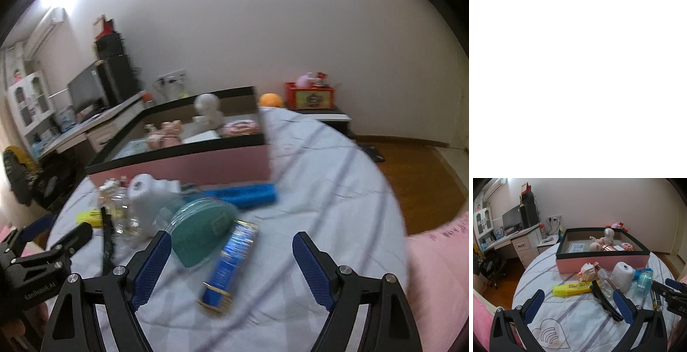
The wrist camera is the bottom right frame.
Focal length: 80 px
**Question:** How far back from the lens is the black hair clip seen at [605, 301]? Reply in plain English.
**Answer:** Relative to the camera, the black hair clip seen at [605, 301] sits at a depth of 13.0 cm.

**Question:** Depth estimate for the pink box seen at [601, 262], please. Reply in plain English.
**Answer:** In camera coordinates, the pink box seen at [601, 262] has a depth of 19.4 cm.

**Question:** Say whether the white striped cloth seen at [580, 325] is located less than 5 cm from the camera that shot this. Return a boolean.
**Answer:** false

